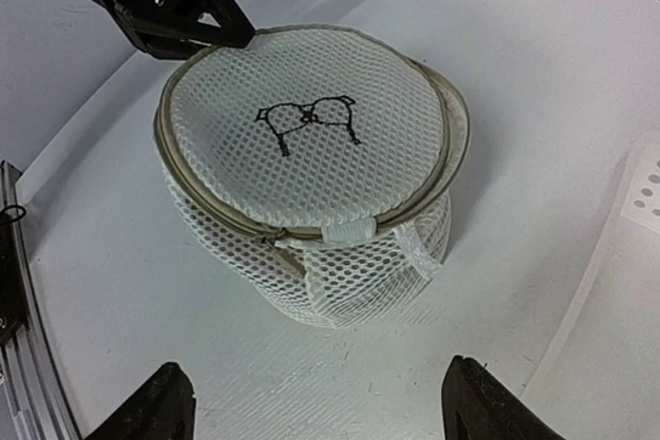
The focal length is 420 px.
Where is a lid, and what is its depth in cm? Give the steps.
Pixel: (308, 131)
Endpoints: (156, 132), (467, 132)
Apparent span = 467 - 156 = 311 px
True span ~ 16.8 cm
Distance = focal length * true span / apparent span = 420 * 16.8 / 311 = 22.7 cm
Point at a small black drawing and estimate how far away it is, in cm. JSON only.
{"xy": [286, 118], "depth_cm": 21.8}
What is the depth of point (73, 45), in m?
0.518
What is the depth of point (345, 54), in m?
0.244
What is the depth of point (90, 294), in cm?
37.7
